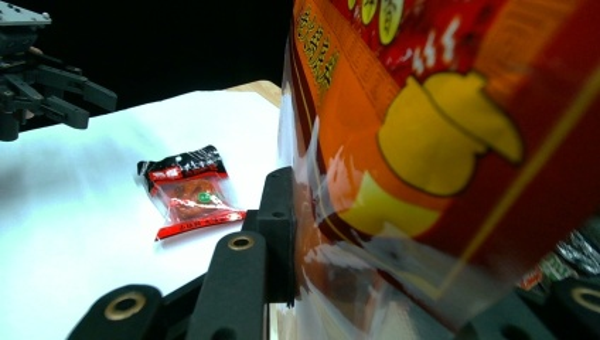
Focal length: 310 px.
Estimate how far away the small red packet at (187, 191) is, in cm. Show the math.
True span ≈ 10.0 cm
Edge pixels: (153, 200), (227, 181)
Span in pixels = √((227 - 153)² + (200 - 181)²) = 76 px
Distance = focal length · true span / span in pixels = 310 · 10.0 / 76 = 40.8 cm
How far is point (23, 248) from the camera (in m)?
0.349
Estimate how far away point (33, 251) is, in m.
0.346
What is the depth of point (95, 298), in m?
0.311
